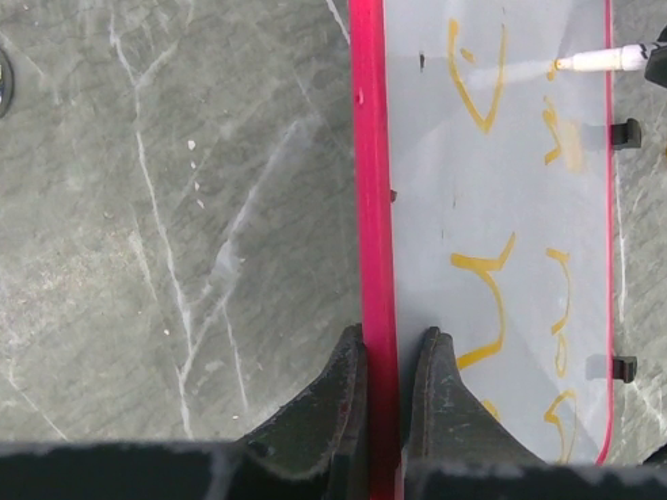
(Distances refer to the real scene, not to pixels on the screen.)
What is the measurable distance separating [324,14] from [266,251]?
0.431 feet

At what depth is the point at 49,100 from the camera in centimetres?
29.6

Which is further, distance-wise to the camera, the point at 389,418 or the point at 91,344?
the point at 91,344

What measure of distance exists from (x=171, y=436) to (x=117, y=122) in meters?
0.158

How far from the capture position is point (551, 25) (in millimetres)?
229

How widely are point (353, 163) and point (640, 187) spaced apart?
0.671 feet

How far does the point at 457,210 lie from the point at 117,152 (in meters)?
0.203

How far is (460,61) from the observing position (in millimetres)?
157

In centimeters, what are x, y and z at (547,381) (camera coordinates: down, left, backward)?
(5.3, -8.6, -22.3)

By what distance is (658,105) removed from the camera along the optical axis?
0.378 meters

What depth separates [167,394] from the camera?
311 millimetres

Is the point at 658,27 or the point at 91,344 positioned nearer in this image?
the point at 91,344

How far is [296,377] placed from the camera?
32.6 centimetres

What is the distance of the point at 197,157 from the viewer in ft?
1.021

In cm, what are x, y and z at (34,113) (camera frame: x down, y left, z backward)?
(-6.2, 13.4, -29.4)

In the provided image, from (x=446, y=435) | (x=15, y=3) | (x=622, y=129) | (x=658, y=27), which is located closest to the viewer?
(x=446, y=435)

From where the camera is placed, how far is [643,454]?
15.16 inches

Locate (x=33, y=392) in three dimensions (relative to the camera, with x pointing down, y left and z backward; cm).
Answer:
(6.8, 13.9, -29.8)

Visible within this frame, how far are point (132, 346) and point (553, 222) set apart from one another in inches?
8.33

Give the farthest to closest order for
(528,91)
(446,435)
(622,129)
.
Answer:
(622,129)
(528,91)
(446,435)

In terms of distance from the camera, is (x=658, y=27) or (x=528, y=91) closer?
(x=528, y=91)

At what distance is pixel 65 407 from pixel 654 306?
0.364 metres

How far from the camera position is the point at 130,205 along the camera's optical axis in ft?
1.000
